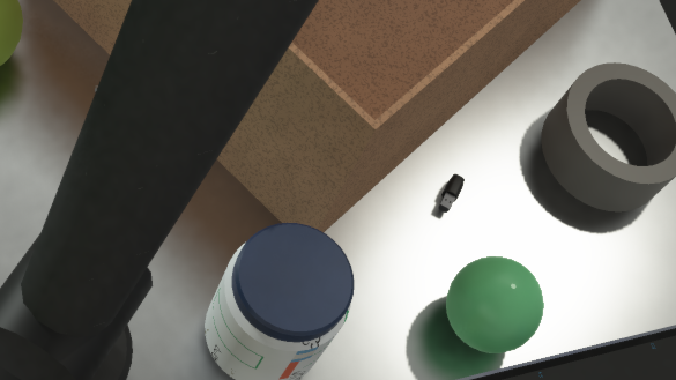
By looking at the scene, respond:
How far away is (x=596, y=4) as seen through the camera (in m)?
1.031

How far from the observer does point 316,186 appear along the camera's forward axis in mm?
798

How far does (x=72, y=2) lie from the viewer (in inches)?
34.53

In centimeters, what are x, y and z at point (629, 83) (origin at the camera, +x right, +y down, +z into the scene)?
(22.5, -8.2, 94.4)

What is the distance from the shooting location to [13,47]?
82.9cm

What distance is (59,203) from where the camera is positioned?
0.541 m

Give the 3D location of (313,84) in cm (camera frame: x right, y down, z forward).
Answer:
(-1.4, -6.3, 72.8)

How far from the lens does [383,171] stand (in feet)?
2.851

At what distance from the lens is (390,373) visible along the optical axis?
2.726ft

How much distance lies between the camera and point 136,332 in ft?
2.618

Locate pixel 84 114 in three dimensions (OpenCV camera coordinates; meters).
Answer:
(-0.178, -0.053, 0.860)

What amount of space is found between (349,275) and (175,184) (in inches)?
11.14

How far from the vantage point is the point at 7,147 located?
32.80 inches
